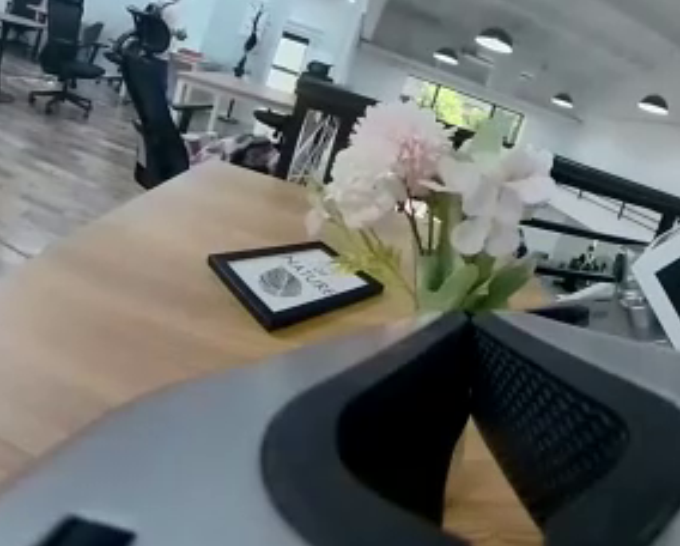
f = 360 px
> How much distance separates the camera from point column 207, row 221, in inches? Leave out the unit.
24.8
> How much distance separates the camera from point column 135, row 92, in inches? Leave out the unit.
58.3
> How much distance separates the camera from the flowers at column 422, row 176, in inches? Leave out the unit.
6.7
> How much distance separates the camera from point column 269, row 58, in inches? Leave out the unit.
182.1
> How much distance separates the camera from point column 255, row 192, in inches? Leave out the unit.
32.1
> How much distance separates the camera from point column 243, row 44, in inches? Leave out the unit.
177.7
